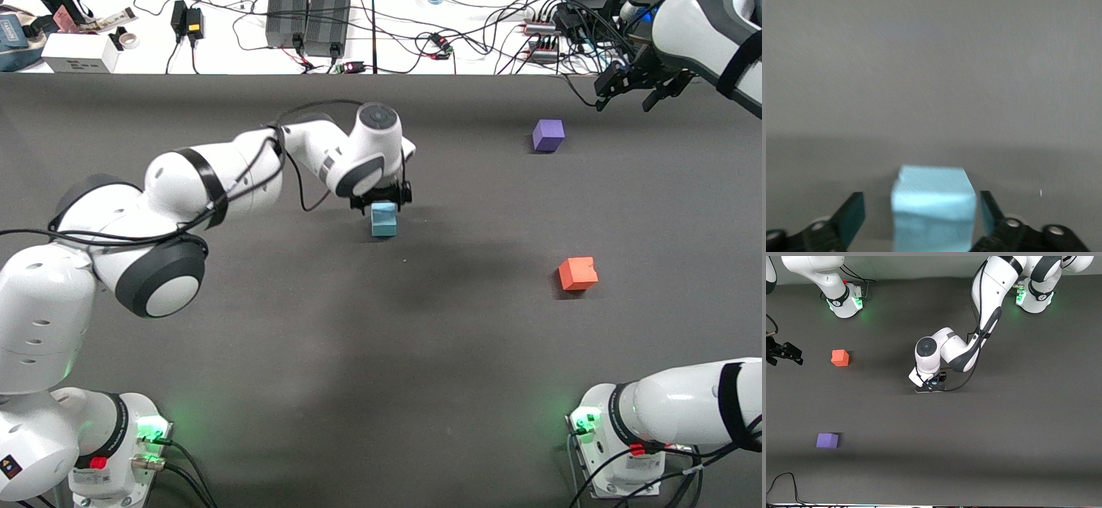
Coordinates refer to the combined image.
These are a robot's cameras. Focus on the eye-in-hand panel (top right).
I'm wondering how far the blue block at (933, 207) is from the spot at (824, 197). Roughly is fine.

Close to 4 inches.

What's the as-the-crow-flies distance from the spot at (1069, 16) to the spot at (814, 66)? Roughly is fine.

Straight line: 9 inches.

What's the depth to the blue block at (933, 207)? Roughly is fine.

About 6 inches from the camera.

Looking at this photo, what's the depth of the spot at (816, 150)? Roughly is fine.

Maybe 7 inches.

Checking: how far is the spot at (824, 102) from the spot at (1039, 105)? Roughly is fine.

It's about 8 inches.

